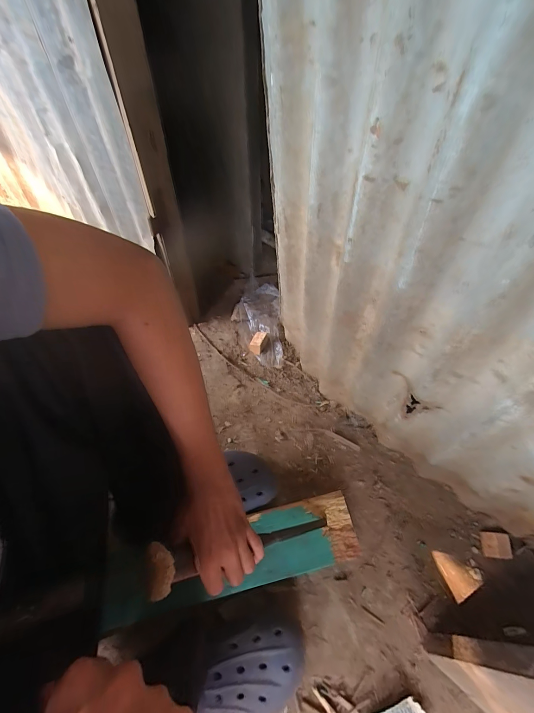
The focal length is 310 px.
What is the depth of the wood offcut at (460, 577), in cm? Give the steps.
Edges: (434, 550), (462, 602)
Actual size ≈ 9.2 cm
Size in the image = sqrt((462 - 434)^2 + (602 - 550)^2) = 59 px
Depth = focal length * actual size / size in the image = 310 * 9.2 / 59 = 48.3 cm
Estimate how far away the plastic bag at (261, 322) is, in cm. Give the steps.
Edges: (263, 284), (268, 367)
Actual size ≈ 19.9 cm
Size in the image = sqrt((268 - 263)^2 + (367 - 284)^2) = 83 px
Depth = focal length * actual size / size in the image = 310 * 19.9 / 83 = 74.3 cm
